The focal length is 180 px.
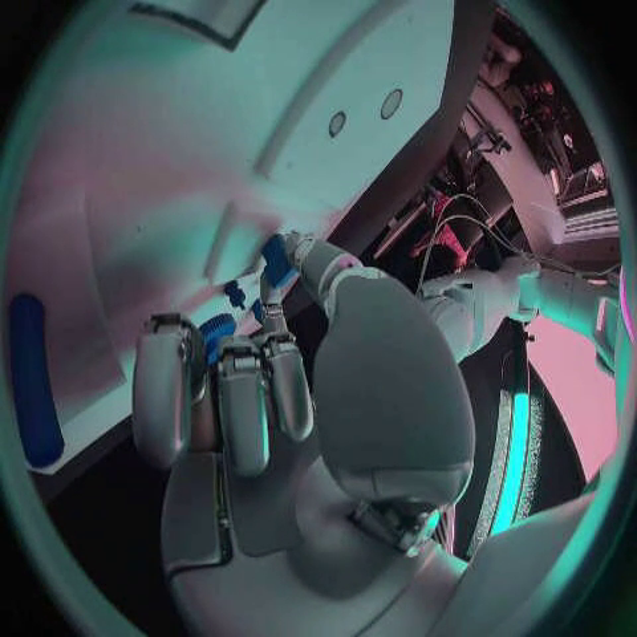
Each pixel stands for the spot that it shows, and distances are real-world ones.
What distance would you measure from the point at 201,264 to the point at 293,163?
0.237 feet

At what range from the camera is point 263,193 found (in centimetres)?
9.0

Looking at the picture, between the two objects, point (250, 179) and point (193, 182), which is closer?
point (193, 182)

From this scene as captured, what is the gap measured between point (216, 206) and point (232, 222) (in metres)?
0.01

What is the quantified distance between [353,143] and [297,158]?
0.05 metres

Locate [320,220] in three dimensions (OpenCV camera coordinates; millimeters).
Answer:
(7, -77, 168)

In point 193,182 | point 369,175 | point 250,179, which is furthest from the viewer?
point 369,175

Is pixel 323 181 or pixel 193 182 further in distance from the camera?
pixel 323 181

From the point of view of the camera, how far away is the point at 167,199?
51mm

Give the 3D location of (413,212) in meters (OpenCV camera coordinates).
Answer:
(0.828, -0.698, 1.263)

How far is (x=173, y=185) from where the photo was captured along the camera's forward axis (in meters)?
0.05

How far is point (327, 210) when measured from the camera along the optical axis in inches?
6.35

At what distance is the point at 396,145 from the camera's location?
0.452 ft

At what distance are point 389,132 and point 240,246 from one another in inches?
5.50

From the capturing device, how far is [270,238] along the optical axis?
0.414ft

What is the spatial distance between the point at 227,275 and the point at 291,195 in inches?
2.44

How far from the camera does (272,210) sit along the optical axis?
106 mm

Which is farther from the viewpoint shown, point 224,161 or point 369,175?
point 369,175

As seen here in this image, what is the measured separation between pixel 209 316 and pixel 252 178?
11.4 centimetres

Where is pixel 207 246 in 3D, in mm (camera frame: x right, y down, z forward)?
(-61, -33, 90)

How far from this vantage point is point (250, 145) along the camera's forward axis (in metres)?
0.06

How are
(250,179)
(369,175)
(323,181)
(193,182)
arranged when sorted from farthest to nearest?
(369,175) → (323,181) → (250,179) → (193,182)

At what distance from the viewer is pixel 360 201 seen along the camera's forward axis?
0.21 metres
